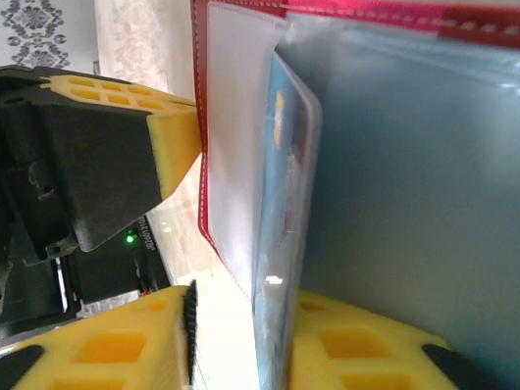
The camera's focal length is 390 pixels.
The blue credit card — depth?
A. 363 millimeters B. 81 millimeters C. 172 millimeters
Answer: B
From the jaws, how far left or right is the blue credit card?
Answer: Right: 9 millimeters.
